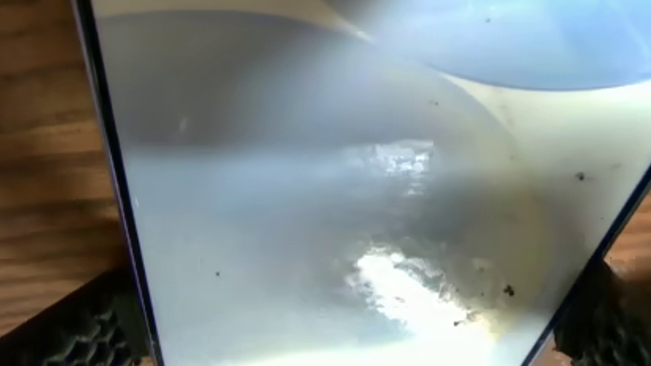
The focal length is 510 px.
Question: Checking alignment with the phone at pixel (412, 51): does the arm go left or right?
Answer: Going by the photo, right.

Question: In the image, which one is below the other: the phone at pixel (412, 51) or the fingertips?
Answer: The fingertips appear below the phone at pixel (412, 51) in the image.

